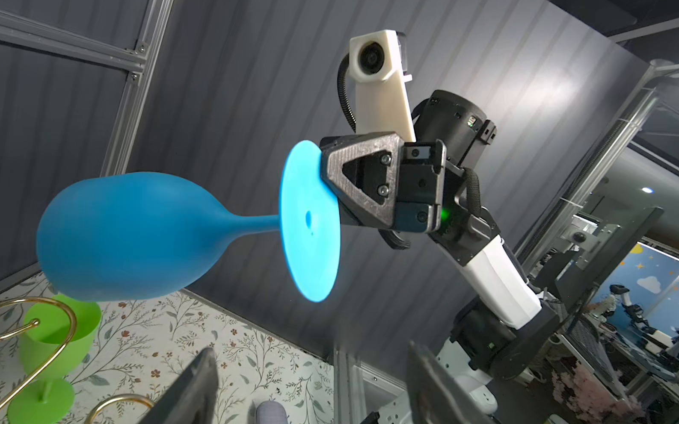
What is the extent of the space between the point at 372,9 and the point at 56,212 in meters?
0.652

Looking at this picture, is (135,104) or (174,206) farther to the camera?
(135,104)

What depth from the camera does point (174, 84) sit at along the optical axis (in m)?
0.636

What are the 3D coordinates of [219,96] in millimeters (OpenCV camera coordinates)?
(-286, -258, 646)

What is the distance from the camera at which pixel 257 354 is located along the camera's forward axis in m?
0.693

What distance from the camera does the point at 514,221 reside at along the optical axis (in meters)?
0.761

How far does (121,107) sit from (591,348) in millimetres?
1214

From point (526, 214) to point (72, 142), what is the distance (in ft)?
3.412

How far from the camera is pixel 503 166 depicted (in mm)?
717

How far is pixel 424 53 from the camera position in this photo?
0.635 m

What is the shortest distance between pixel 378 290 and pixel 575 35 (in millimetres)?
691

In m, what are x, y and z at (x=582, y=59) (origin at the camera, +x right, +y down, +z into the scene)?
(0.513, -0.307, 0.653)

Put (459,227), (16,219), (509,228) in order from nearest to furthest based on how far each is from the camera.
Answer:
(459,227) → (16,219) → (509,228)

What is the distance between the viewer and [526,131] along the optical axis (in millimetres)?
695

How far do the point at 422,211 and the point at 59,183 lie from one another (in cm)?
74.1

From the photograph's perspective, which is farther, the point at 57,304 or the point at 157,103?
the point at 157,103

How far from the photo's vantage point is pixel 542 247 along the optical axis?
75.4 centimetres

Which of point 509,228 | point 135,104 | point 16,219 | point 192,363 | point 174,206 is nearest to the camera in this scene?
point 192,363

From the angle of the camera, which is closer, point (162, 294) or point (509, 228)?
point (162, 294)

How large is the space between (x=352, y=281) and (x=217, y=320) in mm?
361

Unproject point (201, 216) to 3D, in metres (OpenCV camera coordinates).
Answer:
(-0.079, 0.002, 0.158)

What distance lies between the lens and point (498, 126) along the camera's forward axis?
2.258 ft

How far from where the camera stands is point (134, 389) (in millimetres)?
490
